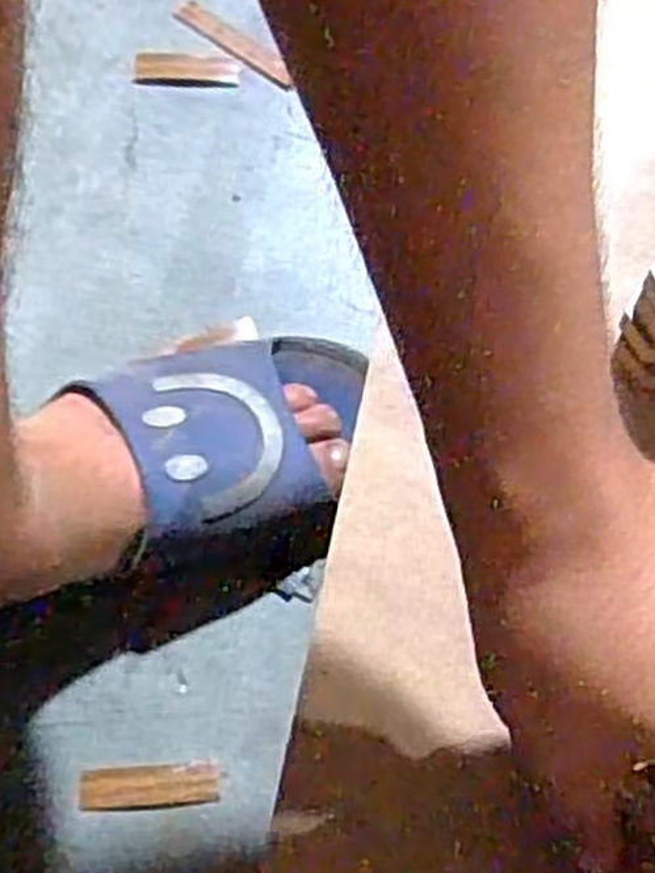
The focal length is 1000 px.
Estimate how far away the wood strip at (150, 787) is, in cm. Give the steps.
Edge pixels: (78, 790), (220, 784)
Real size ~ 7.0 cm
Size in pixels = sqrt((220 - 78)**2 + (790 - 784)**2) = 142 px
Distance from the camera = focal length * real size / size in pixels = 1000 * 7.0 / 142 = 49.3 cm
